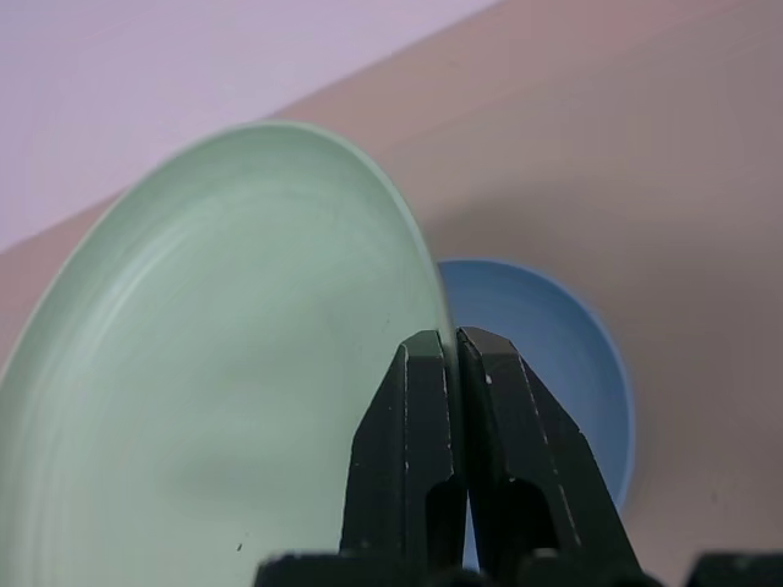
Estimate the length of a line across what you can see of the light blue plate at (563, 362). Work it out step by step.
Real size ≈ 12.6 cm
Opposite edges: (472, 259), (634, 442)
Size in the image = √((634 - 472)² + (442 - 259)²) = 244 px
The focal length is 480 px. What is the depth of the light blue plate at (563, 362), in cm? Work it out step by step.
Distance = focal length × real size / size in the image = 480 × 12.6 / 244 = 24.8 cm
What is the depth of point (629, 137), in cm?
30.2
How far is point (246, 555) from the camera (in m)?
0.128
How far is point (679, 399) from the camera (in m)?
0.197
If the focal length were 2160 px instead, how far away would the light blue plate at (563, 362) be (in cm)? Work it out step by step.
Distance = focal length × real size / size in the image = 2160 × 12.6 / 244 = 111.5 cm
